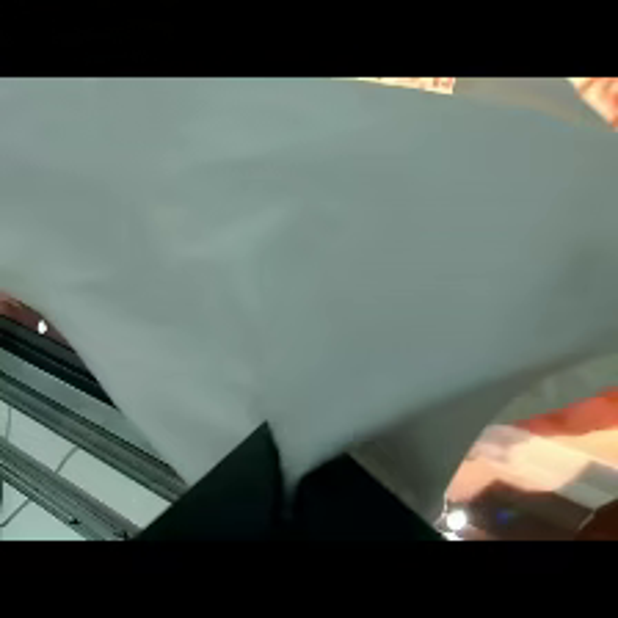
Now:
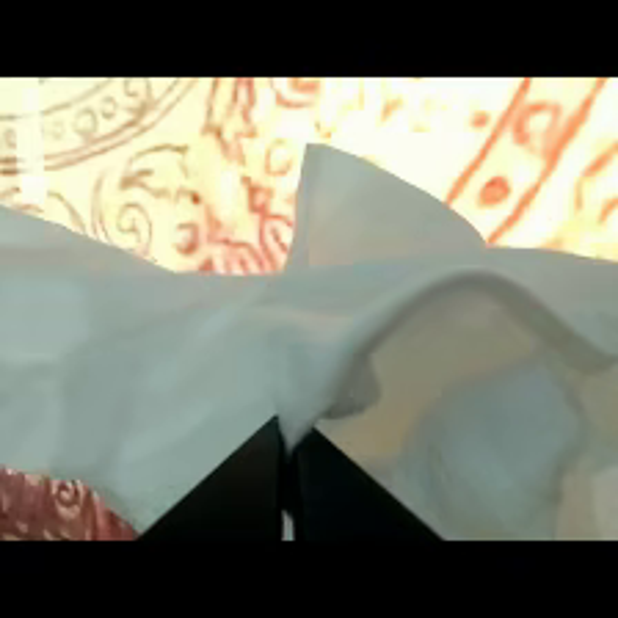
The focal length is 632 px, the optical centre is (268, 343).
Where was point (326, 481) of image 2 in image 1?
on the gripper
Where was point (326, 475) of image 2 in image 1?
on the gripper
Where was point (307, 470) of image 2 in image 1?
on the gripper
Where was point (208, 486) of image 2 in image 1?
on the gripper
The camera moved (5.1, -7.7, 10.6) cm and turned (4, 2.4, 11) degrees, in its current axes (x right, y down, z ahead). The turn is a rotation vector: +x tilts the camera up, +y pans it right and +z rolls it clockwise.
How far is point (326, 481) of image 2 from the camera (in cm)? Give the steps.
In image 1: it moves with the camera, so can't triangulate
Depth by eye ~ 12.4 cm
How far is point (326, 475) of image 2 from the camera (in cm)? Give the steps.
In image 1: it moves with the camera, so can't triangulate
Depth by eye ~ 12.6 cm
